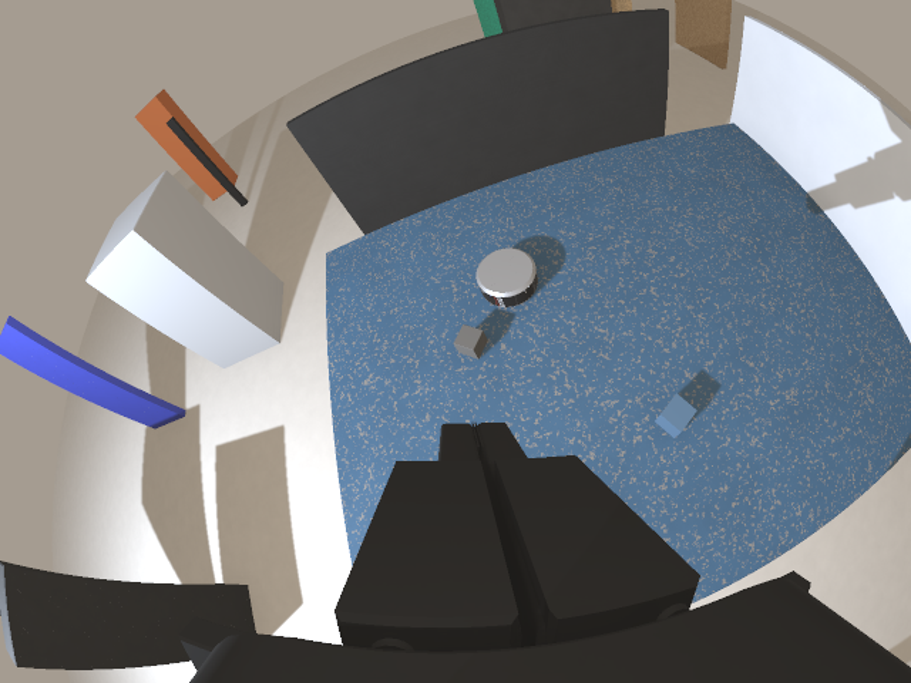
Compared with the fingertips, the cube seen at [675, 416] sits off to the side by 23.8 cm right.
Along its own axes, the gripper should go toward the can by 6.8 cm right and 12.5 cm up.
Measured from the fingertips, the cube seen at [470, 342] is 32.1 cm away.
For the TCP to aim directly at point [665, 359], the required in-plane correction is 26.0 cm right and 1.8 cm up.
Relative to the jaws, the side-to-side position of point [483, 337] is 3.3 cm right.
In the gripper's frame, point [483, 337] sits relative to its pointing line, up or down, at 4.3 cm up.
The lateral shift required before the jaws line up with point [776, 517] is 37.1 cm right.
